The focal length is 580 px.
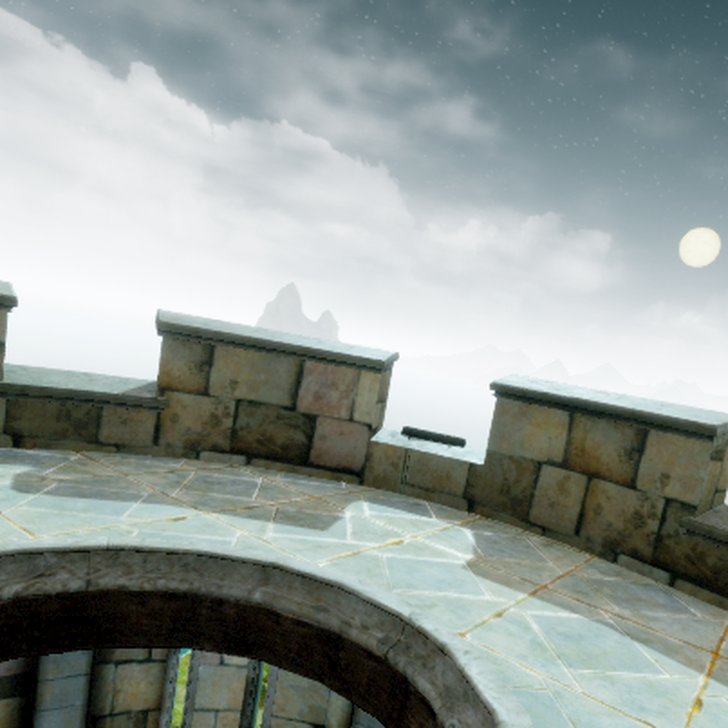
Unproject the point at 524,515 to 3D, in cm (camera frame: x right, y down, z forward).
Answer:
(166, 158, 562)

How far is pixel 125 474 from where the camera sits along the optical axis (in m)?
5.60

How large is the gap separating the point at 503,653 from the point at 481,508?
9.69 ft

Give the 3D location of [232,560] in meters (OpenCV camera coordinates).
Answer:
(-0.85, 1.32, 3.81)

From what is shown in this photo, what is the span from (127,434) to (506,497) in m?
4.02

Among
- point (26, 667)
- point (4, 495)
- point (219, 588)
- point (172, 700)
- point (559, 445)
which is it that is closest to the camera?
point (219, 588)

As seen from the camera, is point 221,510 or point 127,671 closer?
point 221,510

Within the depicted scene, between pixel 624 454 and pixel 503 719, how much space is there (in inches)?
130

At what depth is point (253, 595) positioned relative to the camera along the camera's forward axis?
369 cm

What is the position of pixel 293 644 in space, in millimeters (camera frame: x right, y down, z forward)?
(-450, 1838, 3631)

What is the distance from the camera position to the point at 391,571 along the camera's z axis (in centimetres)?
402

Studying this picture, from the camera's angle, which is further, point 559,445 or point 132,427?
point 132,427

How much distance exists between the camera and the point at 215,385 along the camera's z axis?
21.4ft

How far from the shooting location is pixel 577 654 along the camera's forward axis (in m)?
3.09

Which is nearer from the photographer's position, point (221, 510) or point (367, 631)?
point (367, 631)

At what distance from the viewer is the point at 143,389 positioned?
259 inches

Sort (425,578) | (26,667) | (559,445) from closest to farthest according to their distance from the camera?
1. (425,578)
2. (559,445)
3. (26,667)

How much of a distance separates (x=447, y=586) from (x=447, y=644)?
0.96 m

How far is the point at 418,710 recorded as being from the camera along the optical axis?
9.62ft

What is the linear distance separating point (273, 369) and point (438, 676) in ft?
14.0

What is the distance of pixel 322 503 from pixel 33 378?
10.1 feet

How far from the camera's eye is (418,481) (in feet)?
20.6

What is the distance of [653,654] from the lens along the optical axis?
3.19m
